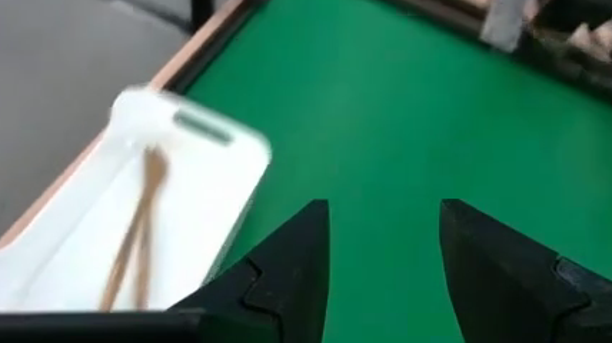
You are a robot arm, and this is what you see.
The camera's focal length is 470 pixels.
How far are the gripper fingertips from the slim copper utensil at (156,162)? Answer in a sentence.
Measured at the fingertips, my distance to the slim copper utensil at (156,162) is 36.6 centimetres.
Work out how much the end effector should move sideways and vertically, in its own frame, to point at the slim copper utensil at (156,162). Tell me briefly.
Move the gripper 18.4 centimetres left and 10.9 centimetres down.
